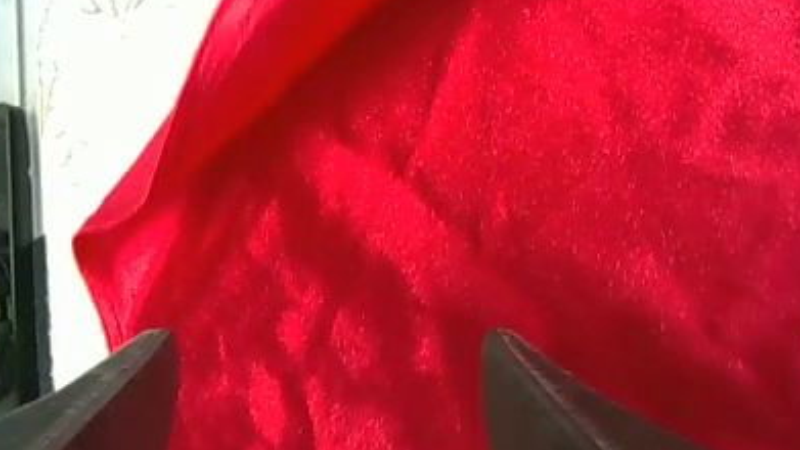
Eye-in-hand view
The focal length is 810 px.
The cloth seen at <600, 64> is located 9.3 centimeters from the end effector's fingertips.
